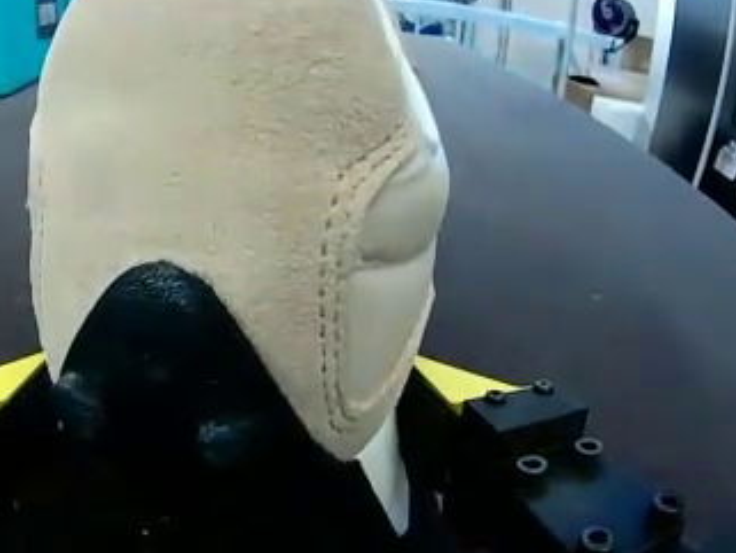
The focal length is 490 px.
Looking at this photo, what's the depth of pixel column 74, row 76? Measure in cm.
about 5.1 cm
what depth is pixel column 83, row 315 at
Measure in cm.
about 5.9 cm
Pixel column 47, row 209 is how far from the camera? Measure in cm.
about 5.7 cm
